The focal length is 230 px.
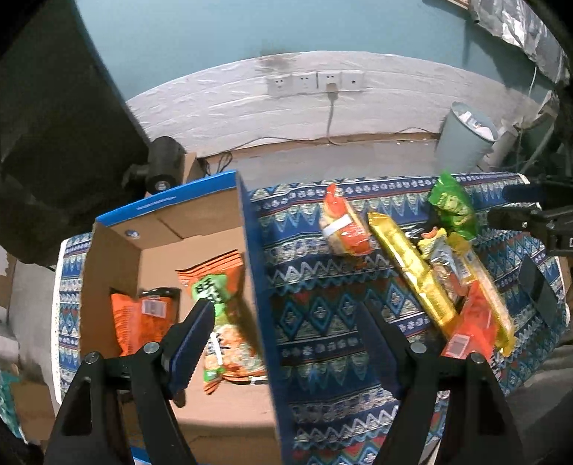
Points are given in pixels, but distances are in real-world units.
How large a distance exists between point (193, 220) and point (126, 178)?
1.812 ft

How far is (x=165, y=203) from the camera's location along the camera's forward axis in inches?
9.80

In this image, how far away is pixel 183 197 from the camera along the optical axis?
24.7cm

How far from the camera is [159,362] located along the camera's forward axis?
63mm

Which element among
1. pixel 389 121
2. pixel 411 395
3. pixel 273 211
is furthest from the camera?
pixel 389 121

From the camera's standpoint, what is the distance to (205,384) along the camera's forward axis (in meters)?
0.19

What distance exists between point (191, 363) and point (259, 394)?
204 mm

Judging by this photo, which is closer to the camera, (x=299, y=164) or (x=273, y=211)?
(x=273, y=211)

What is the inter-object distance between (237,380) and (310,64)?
32.09 inches

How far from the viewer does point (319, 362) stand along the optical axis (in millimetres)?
224

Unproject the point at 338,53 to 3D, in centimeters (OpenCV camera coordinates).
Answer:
(16.8, -58.0, 55.0)

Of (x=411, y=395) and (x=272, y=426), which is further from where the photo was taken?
(x=272, y=426)

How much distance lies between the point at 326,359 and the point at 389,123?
3.089 ft

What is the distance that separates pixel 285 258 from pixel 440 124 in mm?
1045

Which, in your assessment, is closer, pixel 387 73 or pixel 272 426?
pixel 272 426

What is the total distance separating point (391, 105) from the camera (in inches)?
28.99

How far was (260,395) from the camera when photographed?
0.724 ft

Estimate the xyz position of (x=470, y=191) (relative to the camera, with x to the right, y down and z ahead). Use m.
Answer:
(0.339, -0.079, 0.314)

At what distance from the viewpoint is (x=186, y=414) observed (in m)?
0.21

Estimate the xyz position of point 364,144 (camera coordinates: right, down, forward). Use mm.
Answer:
(336, -381, 889)

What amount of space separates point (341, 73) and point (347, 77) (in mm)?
25

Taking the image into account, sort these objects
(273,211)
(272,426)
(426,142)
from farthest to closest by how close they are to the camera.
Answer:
(426,142) → (273,211) → (272,426)

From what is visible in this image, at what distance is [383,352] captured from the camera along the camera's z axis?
0.07 meters
